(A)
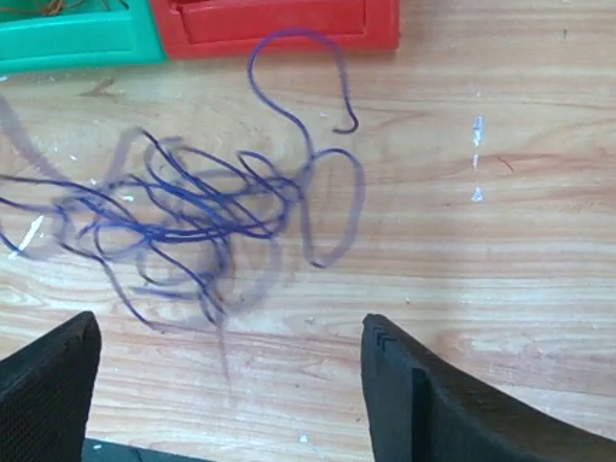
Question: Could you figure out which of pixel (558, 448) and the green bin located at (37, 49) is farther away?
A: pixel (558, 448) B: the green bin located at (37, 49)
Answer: B: the green bin located at (37, 49)

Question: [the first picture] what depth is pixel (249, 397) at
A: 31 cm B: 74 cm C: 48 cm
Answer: A: 31 cm

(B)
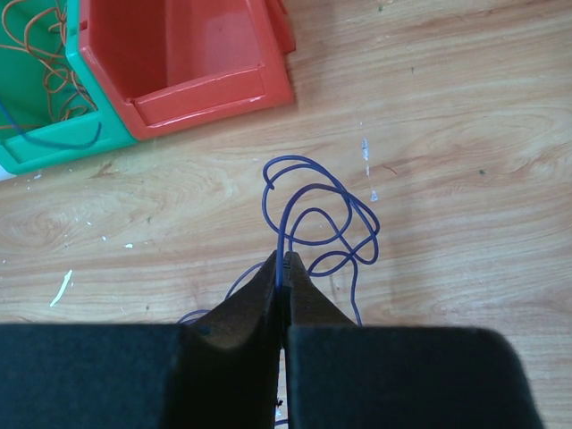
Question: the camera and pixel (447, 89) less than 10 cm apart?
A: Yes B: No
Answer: B: No

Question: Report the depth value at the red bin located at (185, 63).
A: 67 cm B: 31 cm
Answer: B: 31 cm

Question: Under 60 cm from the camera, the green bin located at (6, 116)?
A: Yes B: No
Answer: A: Yes

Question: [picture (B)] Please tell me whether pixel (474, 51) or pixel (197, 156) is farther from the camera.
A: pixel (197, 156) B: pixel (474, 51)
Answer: A: pixel (197, 156)

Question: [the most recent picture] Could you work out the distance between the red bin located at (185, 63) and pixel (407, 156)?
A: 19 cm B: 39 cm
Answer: A: 19 cm

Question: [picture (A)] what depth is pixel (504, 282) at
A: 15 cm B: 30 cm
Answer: B: 30 cm

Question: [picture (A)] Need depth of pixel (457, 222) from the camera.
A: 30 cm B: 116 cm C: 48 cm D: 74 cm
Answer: A: 30 cm

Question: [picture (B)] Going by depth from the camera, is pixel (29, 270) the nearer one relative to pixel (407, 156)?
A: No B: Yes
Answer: A: No

